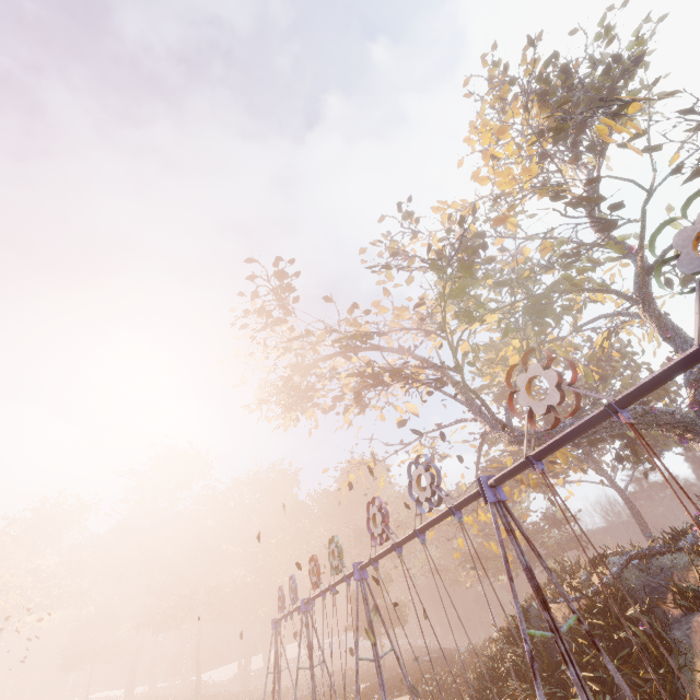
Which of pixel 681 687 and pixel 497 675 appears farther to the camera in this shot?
pixel 497 675

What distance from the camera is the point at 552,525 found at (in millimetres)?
43000

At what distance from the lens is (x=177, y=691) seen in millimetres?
59406

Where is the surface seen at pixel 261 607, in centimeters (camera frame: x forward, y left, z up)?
(7869, 1979, -5791)

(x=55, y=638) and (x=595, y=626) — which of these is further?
(x=55, y=638)

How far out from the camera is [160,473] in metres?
73.5

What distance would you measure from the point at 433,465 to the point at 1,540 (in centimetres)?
7223

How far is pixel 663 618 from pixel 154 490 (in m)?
77.5

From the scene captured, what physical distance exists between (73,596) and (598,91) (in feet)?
268

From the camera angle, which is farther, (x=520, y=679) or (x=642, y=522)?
(x=642, y=522)

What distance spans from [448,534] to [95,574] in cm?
5560

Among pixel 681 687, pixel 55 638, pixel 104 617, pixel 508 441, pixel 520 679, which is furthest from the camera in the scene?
pixel 55 638

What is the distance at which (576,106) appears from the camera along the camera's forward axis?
65.6 feet

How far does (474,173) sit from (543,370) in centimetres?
2236

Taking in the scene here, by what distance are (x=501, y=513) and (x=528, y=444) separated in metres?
14.1

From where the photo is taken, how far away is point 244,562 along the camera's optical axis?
62562 millimetres

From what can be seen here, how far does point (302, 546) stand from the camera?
6681cm

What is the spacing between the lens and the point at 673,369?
365cm

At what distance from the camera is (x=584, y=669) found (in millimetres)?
10328

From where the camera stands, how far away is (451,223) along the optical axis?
2398cm

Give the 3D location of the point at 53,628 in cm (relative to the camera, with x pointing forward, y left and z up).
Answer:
(6706, 5690, -5334)

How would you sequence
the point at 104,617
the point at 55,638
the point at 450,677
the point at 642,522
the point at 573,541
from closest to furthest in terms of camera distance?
the point at 450,677, the point at 642,522, the point at 573,541, the point at 104,617, the point at 55,638

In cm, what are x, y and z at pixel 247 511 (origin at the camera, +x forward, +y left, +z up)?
(6688, 1954, -3083)
